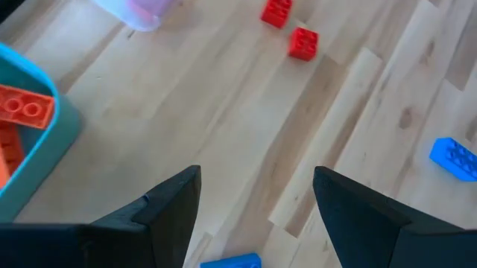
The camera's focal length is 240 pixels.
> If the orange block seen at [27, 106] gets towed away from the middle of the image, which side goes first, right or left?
left
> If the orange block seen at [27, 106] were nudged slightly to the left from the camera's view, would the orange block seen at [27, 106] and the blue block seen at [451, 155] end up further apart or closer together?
further apart
